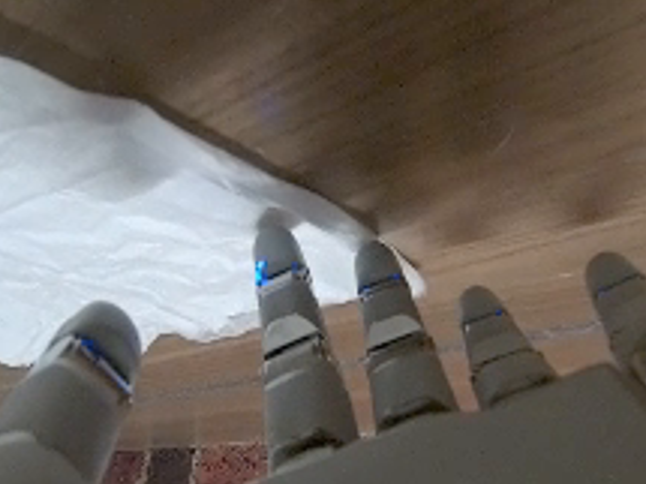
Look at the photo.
camera range to the spot at (x=422, y=25):
13.1 cm
less depth (the spot at (x=575, y=64) vs the spot at (x=530, y=184)):
The spot at (x=575, y=64)
camera-to-spot at (x=422, y=148) distance:
17.2 cm
